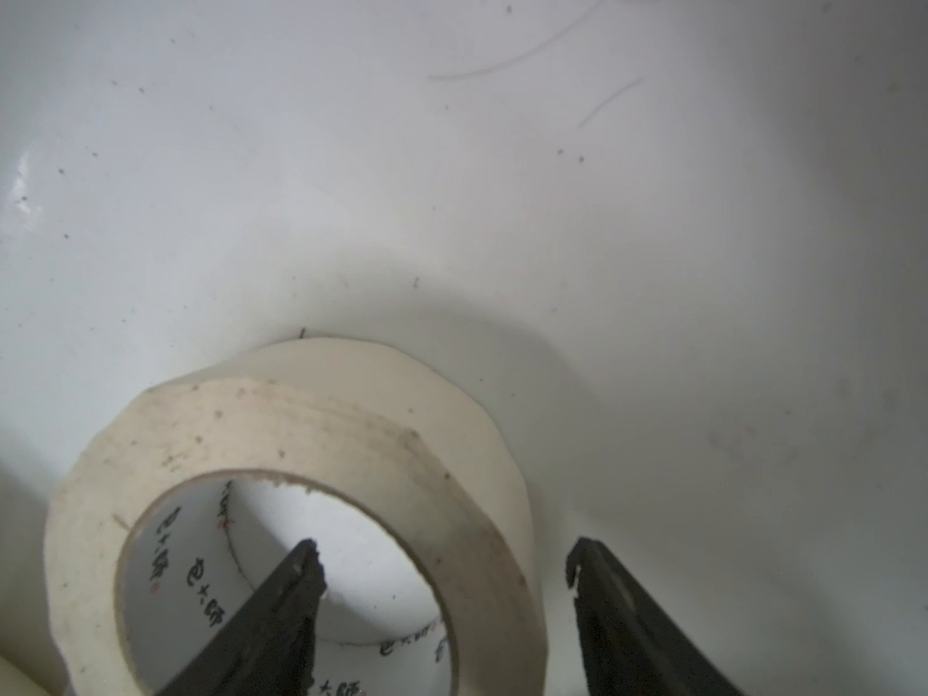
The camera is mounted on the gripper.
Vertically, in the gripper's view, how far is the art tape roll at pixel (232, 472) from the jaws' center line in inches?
1.3 inches up
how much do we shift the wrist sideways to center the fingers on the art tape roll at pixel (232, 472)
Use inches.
1.7 inches left
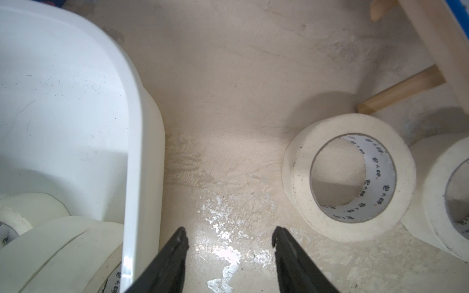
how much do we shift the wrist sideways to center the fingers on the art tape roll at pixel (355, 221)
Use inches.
4.7 inches right
